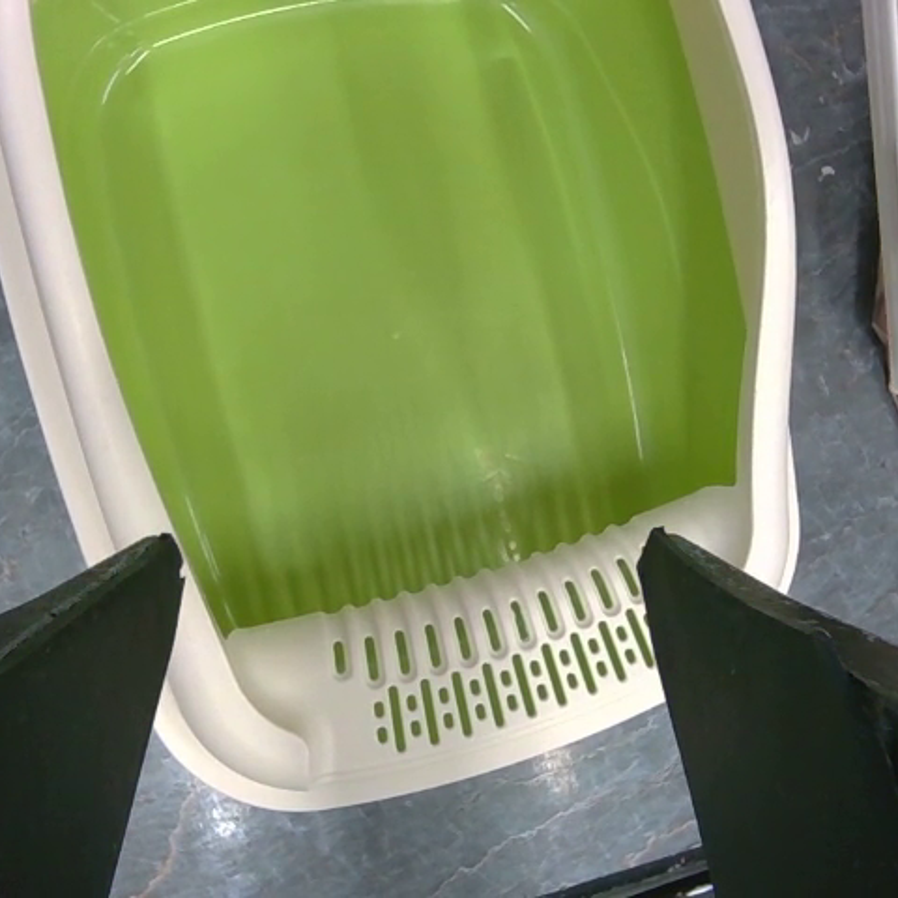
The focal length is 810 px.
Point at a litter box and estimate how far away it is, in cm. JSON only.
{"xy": [393, 225], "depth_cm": 38.7}
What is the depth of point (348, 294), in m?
0.38
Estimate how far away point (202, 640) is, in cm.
27.5
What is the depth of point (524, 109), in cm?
39.6
